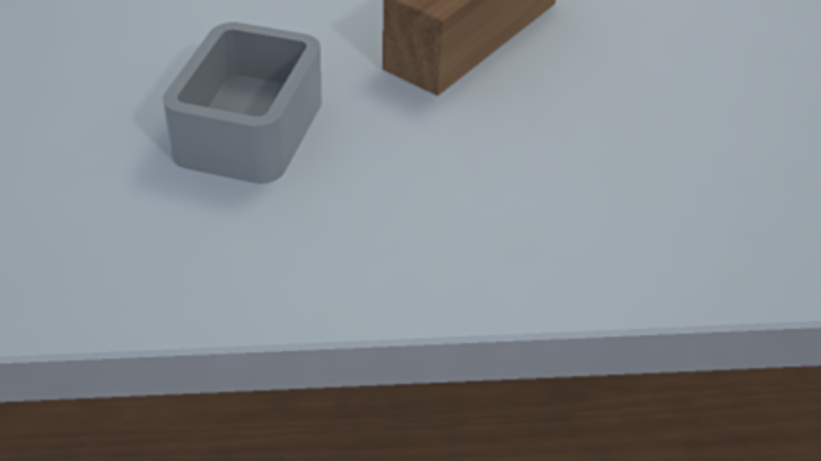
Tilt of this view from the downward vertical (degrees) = 45
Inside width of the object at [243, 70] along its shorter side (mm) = 47
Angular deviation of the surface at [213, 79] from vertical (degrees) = 0
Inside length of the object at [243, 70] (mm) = 66
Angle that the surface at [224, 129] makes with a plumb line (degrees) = 1
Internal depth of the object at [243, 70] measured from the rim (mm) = 30
